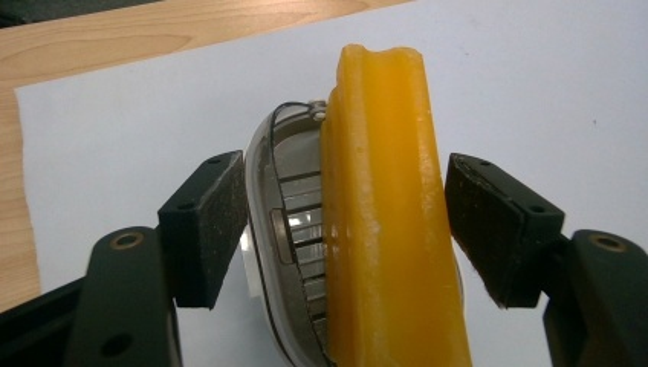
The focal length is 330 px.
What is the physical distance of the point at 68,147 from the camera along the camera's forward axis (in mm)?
187

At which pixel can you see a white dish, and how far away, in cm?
[263,222], 14.0 cm

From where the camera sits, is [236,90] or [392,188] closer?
[392,188]

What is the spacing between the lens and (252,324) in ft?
0.565

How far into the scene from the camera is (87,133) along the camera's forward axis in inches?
7.49

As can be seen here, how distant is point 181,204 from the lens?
0.247 feet

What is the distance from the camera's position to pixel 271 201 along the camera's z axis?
0.466ft

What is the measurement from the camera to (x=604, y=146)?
22.6 cm

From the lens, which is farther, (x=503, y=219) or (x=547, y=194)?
(x=547, y=194)

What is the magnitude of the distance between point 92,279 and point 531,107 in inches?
10.27

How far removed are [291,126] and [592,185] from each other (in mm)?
203

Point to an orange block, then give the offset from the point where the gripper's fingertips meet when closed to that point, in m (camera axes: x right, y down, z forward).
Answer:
(385, 222), offset (0.012, 0.015, -0.017)

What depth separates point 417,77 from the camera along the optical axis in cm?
11.7

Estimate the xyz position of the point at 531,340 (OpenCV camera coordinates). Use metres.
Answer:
(0.117, 0.088, 0.185)

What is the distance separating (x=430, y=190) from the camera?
0.310 ft

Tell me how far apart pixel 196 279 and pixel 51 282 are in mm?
143

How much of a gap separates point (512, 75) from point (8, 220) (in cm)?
33.1

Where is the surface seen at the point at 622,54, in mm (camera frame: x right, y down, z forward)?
(227, -99, 251)

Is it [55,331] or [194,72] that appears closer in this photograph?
[55,331]
